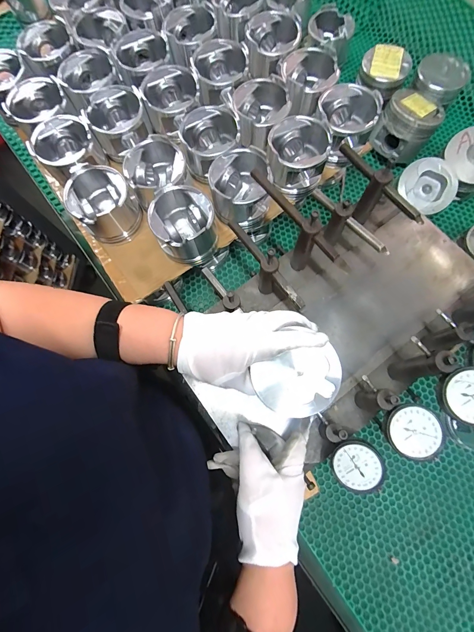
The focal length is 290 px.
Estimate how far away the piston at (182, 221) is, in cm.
44.5
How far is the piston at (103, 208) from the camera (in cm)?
46.1
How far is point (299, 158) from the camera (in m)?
0.44
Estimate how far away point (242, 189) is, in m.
0.43
